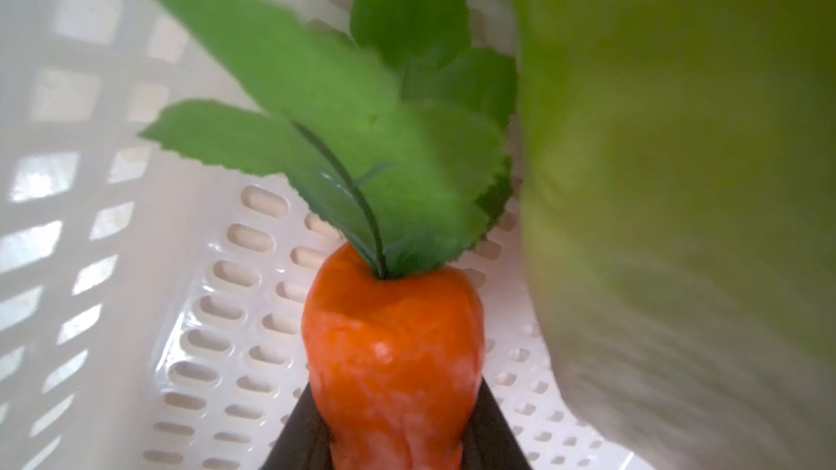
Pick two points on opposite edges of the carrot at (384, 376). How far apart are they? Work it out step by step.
Physical size ≈ 3.4 cm
Opposite edges: (308, 376), (482, 376)
Apparent size = 482 - 308 = 174 px
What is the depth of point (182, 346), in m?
0.094
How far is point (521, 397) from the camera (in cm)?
13.0
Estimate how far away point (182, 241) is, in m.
0.082
